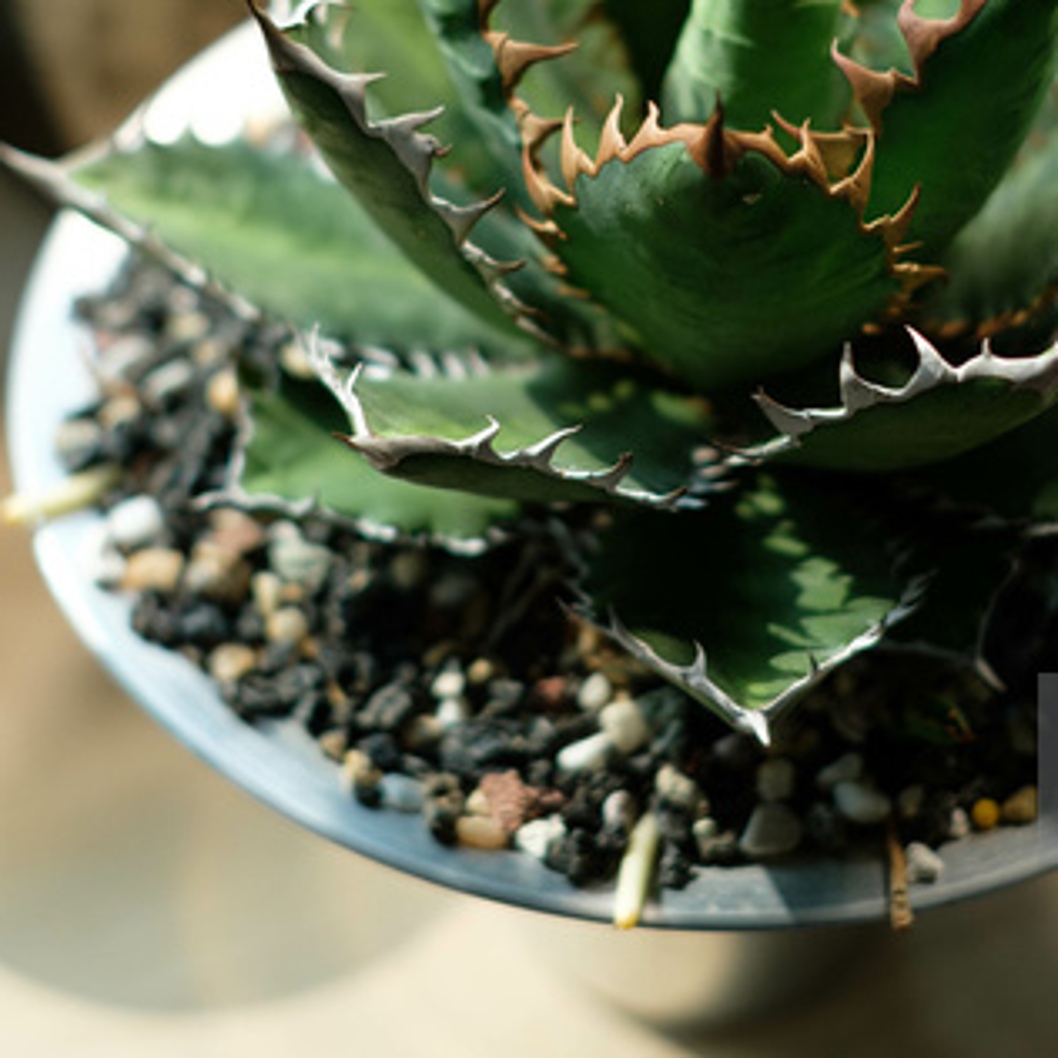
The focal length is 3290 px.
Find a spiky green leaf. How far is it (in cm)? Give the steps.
Pixel: (266, 239)
Opposite edges: (11, 159), (513, 346)
Span in pixels = √((513 - 11)² + (346 - 159)²) = 536 px
Physical span ≈ 6.0 cm
Distance from the camera = focal length · physical span / span in pixels = 3290 · 6.0 / 536 = 36.8 cm
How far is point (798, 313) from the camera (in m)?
0.334
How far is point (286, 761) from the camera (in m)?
0.356
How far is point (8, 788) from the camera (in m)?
0.470
